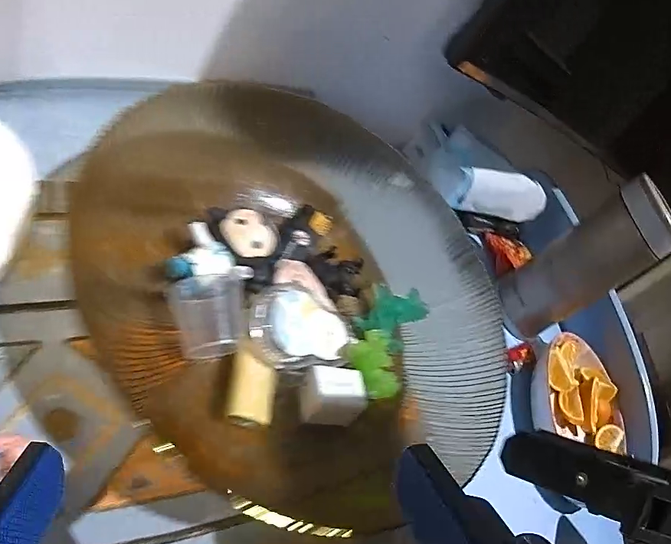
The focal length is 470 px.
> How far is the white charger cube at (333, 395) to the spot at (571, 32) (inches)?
11.2 inches
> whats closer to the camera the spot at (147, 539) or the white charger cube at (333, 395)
The spot at (147, 539)
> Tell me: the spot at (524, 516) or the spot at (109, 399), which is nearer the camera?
The spot at (109, 399)
